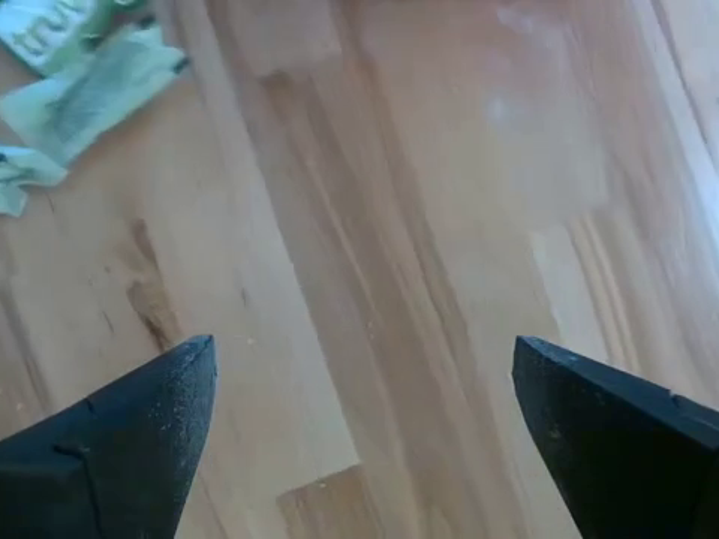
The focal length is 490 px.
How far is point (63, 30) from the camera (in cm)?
16.4
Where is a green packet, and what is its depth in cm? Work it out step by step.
Location: (59, 111)
Opposite edges: (23, 138), (161, 31)
Apparent span = √((161 − 23)² + (138 − 31)²) = 175 px
Physical span ≈ 6.1 cm
Distance = focal length × physical span / apparent span = 490 × 6.1 / 175 = 17.1 cm
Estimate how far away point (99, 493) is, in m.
0.06
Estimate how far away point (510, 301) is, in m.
0.18
